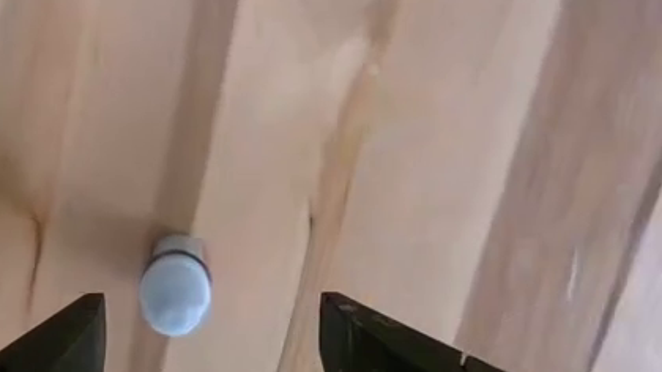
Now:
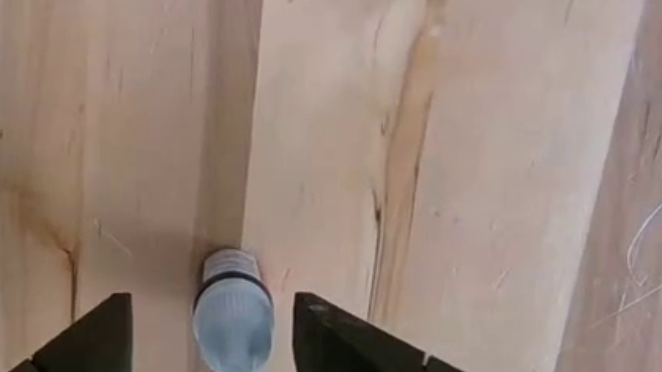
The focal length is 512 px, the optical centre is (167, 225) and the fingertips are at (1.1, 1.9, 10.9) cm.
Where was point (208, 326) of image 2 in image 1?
[153, 292]
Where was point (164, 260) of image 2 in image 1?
[122, 237]
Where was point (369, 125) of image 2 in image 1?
[313, 141]
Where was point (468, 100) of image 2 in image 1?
[396, 133]
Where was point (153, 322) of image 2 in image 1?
[105, 290]
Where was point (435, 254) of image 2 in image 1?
[356, 260]
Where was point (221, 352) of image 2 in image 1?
[164, 314]
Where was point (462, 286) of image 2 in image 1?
[375, 289]
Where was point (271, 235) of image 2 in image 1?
[219, 226]
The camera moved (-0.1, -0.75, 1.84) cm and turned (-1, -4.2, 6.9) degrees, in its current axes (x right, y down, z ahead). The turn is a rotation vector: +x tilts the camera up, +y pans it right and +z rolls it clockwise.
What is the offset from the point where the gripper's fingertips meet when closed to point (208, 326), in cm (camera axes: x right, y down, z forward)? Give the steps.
In image 1: (153, 292)
Lens distortion: small
Without the rotation = (153, 292) rotated by (1, 4.2, -6.9) degrees = (198, 282)
Parallax in y = 282 - 326 = -44 px
Pixels from centre = 282 - 225 = 57 px
Depth = (focal length × move down - pixels from centre × move ahead) / parallax = (512 × (-0.75) - 57 × 1.84) / (-44) = (-384 - 104.88) / (-44) = -488.88 / (-44) = 11.1 cm
Right of the camera = (x - centre x) × depth / focal length = (208 - 167) × 11.1 / 512 = 0.9 cm
Down from the camera = (y - centre y) × depth / focal length = (326 - 225) × 11.1 / 512 = 2.2 cm
Offset = (right, down, depth) - fingertips = (0.9, 2.2, 11.1) - (1.1, 1.9, 10.9) = (-0.2, 0.3, 0.2) cm
Between the fingers? yes
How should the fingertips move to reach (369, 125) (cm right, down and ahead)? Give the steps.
In image 1: (313, 141)
Lens distortion: small
Without the rotation = (313, 141) rotated by (1, 4.2, -6.9) degrees = (343, 110)
Parallax in x = 343 - 369 = -26 px
Pixels from centre = 343 - 167 = 176 px
Depth = (focal length × move right - pixels from centre × move ahead) / parallax = (512 × (-0.1) - 176 × 1.84) / (-26) = (-51.2 - 323.84) / (-26) = -375.04 / (-26) = 14.4 cm
Right of the camera = (x - centre x) × depth / focal length = (369 - 167) × 14.4 / 512 = 5.7 cm
Down from the camera = (y - centre y) × depth / focal length = (125 - 225) × 14.4 / 512 = -2.8 cm
Offset = (right, down, depth) - fingertips = (5.7, -2.8, 14.4) - (1.1, 1.9, 10.9) = (4.6, -4.7, 3.5) cm
Between the fingers? no
